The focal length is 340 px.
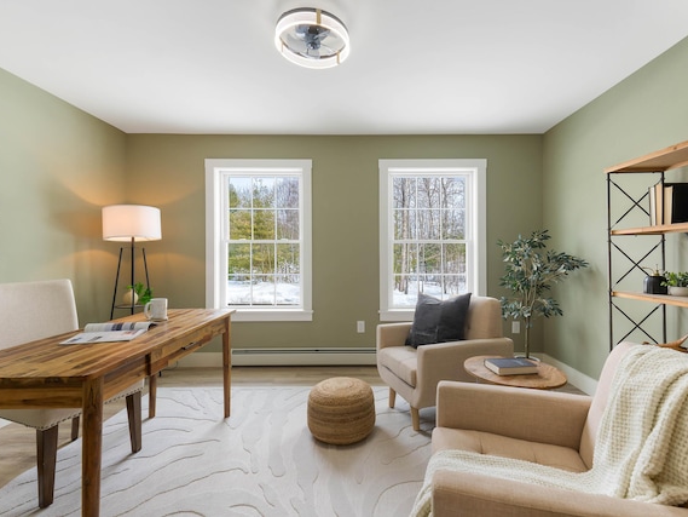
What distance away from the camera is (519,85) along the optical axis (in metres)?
2.56

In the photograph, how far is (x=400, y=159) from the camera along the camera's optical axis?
12.0 ft

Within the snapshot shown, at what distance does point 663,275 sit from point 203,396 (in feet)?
11.4

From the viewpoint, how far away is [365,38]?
2043 mm

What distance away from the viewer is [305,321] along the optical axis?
3.72 m

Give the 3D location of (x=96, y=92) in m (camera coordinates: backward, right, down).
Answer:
(-2.85, -2.02, -1.36)

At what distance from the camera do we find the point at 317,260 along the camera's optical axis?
372 cm

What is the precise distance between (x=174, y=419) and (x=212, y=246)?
1.80 m

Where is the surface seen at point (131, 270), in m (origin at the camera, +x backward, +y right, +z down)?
(-3.63, -2.22, 0.13)

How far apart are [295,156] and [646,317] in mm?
3379

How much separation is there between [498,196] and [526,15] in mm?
2033

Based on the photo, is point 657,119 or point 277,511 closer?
point 277,511

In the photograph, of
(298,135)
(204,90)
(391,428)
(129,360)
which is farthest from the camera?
(298,135)

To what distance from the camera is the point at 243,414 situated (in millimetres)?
2585

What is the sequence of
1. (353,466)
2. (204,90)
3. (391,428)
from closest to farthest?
(353,466), (391,428), (204,90)

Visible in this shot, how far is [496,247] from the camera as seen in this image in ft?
11.8

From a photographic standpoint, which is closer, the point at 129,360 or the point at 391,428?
the point at 129,360

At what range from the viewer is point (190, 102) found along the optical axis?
297 cm

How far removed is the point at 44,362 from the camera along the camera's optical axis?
1.34 metres

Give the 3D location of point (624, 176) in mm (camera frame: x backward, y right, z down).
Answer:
(-2496, 2173, -635)

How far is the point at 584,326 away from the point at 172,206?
429 centimetres

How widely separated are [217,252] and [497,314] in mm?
2930

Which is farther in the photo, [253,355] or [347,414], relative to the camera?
[253,355]
